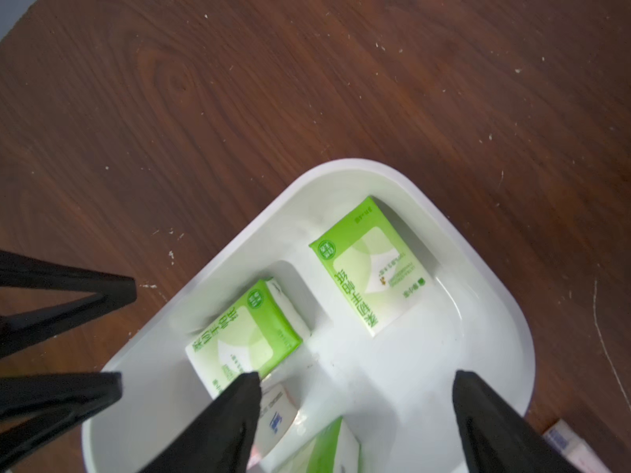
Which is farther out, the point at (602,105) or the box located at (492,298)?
the point at (602,105)
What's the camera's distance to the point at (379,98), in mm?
about 218 millimetres
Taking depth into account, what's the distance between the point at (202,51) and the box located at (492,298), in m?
about 0.307 metres
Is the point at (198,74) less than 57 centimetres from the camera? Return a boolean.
true
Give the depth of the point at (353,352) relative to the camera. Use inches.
about 7.9 inches
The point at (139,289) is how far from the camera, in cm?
about 25.2 centimetres
